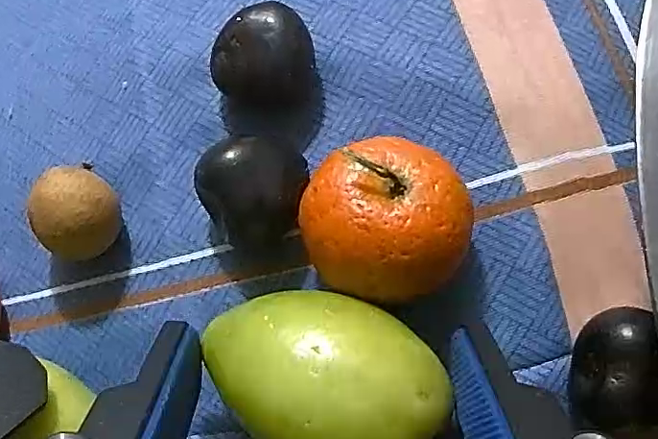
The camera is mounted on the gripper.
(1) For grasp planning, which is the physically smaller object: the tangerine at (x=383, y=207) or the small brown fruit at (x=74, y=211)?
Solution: The small brown fruit
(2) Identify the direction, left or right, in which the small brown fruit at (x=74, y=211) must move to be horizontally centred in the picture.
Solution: Right
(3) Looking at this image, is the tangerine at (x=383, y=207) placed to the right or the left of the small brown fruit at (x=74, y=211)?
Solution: Right
